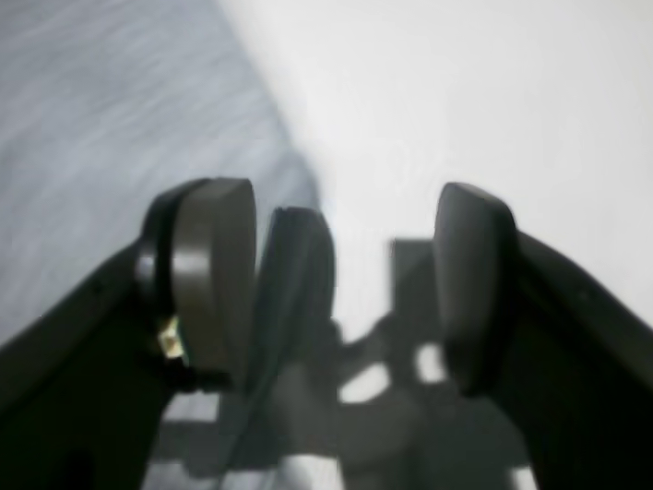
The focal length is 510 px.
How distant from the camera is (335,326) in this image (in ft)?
0.62

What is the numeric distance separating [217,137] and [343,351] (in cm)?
9.1

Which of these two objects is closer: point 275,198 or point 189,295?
point 189,295

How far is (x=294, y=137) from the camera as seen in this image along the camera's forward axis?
0.604 feet

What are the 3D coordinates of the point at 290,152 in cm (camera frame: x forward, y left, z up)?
(18.4, 1.3, 3.4)

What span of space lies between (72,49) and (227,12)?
0.183ft

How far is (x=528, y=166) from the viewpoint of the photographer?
19.0 cm

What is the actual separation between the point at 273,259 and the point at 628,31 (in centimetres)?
16.1

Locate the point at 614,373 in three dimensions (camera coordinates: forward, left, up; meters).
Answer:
(0.060, -0.035, -0.015)

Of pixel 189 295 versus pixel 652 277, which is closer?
pixel 189 295

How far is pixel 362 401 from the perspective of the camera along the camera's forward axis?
19.0cm

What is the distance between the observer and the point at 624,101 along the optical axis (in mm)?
190

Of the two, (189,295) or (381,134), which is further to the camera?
(381,134)

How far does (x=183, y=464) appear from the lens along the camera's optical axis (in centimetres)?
18.6

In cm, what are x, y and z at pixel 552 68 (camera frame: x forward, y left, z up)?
(18.8, -8.6, 6.7)

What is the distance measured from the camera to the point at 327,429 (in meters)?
0.19

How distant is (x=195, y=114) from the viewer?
0.18 meters

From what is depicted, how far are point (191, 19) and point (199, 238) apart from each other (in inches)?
5.01

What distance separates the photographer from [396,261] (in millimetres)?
189

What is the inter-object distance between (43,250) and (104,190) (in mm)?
30

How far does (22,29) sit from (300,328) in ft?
0.47
